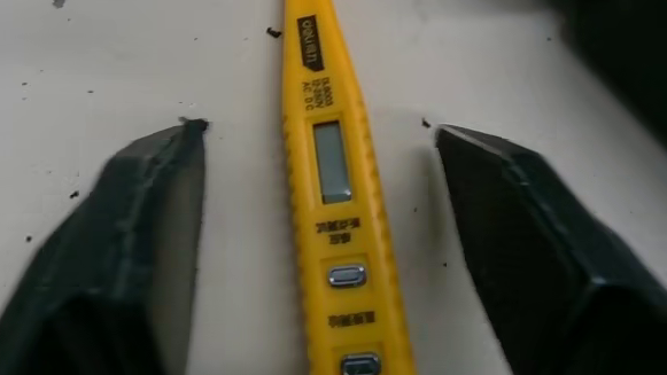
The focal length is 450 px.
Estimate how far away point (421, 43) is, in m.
0.121
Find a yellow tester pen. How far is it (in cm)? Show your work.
Position in the image: (328, 179)
Endpoints: (288, 153), (372, 143)
Size in the image = √((372 - 288)² + (153 - 143)²) = 85 px
Actual size ≈ 1.8 cm
Distance from the camera = focal length × actual size / size in the image = 450 × 1.8 / 85 = 9.5 cm
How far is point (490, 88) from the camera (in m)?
0.115
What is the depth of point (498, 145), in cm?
8.0
